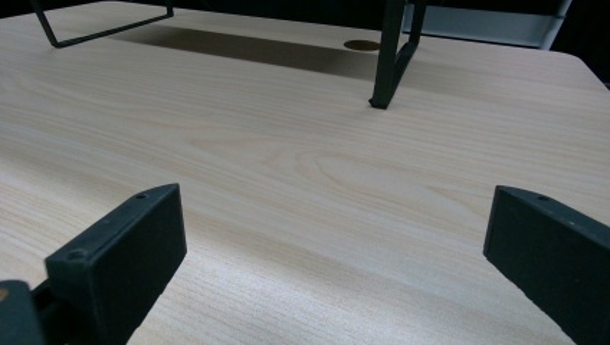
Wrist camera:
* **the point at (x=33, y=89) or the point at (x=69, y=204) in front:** The point at (x=69, y=204).
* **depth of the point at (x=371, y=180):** 231 millimetres.
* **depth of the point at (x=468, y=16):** 1751 millimetres.
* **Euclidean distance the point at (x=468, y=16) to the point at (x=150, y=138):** 2009 millimetres.
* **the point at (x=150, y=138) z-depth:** 269 millimetres.
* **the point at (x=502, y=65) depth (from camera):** 447 millimetres.
